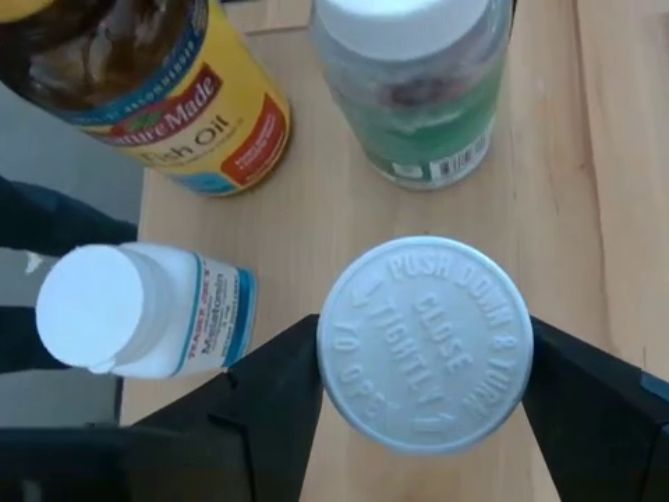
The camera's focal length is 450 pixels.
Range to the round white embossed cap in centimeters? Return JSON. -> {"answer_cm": 8.3}
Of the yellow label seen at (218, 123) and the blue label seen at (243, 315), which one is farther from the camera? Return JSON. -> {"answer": "blue label"}
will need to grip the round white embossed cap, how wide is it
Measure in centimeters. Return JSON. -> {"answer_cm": 4.0}
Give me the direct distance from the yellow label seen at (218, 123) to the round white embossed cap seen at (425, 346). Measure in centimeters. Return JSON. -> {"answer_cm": 13.3}
